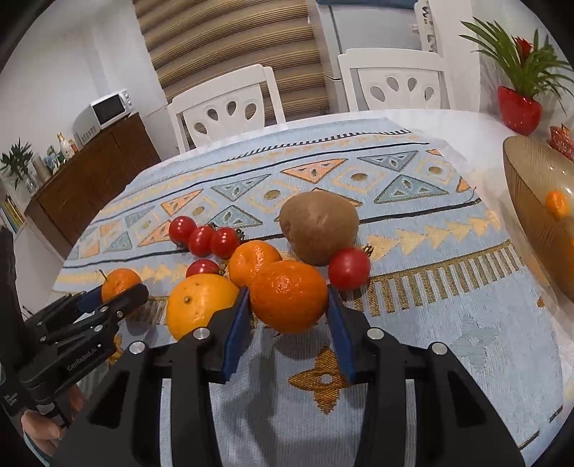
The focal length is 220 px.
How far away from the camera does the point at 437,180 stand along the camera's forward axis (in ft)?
0.658

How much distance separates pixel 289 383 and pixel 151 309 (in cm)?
14.8

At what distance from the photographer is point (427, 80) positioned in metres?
0.436

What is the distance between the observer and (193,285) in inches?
4.97

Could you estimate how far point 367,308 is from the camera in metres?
0.138

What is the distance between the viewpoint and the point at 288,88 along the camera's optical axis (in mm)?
1397

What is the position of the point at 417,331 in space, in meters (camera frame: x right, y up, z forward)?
(0.083, -0.060, 0.115)

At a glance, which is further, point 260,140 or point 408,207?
point 260,140

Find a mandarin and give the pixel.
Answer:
(556, 203)

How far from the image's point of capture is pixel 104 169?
1034mm

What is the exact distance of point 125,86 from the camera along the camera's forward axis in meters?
1.171

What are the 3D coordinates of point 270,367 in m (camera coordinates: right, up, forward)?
(-0.011, -0.084, 0.125)

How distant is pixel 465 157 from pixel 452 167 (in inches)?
2.97

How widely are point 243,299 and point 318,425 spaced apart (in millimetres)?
87

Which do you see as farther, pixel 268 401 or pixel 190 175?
pixel 190 175

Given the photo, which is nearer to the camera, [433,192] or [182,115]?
[433,192]

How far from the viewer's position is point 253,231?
21.9 centimetres

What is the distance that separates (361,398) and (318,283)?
0.076 meters

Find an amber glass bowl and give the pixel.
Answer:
(530, 187)
